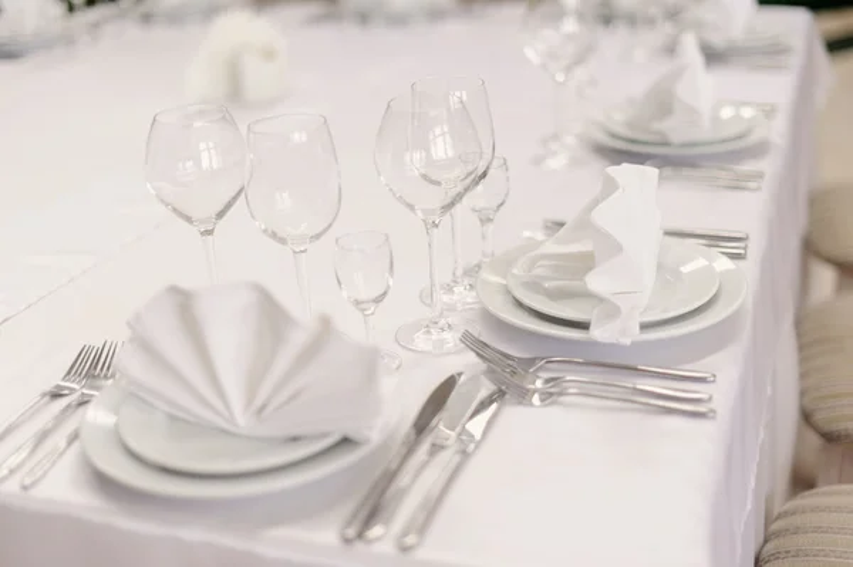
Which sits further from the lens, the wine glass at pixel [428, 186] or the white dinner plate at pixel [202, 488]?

the wine glass

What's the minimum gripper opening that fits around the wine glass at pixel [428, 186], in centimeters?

around 8 cm

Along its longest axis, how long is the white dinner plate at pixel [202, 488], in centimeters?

around 23 cm

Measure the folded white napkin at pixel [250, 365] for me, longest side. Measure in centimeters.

around 22 cm

